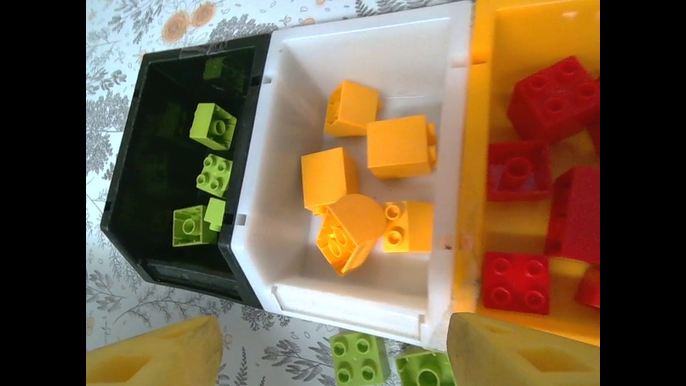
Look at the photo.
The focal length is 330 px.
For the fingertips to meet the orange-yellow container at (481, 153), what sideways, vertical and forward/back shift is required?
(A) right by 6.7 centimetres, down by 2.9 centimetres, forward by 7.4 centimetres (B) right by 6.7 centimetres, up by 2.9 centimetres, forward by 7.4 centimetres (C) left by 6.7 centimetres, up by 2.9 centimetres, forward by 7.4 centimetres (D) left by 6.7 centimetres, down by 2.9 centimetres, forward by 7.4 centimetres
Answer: (B)
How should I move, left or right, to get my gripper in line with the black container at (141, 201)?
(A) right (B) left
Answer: (B)
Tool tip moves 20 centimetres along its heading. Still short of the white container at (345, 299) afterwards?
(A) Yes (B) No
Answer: (B)
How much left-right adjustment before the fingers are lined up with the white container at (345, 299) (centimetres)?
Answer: Right by 0.8 centimetres.
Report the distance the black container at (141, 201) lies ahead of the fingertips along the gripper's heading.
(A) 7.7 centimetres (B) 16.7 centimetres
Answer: (B)
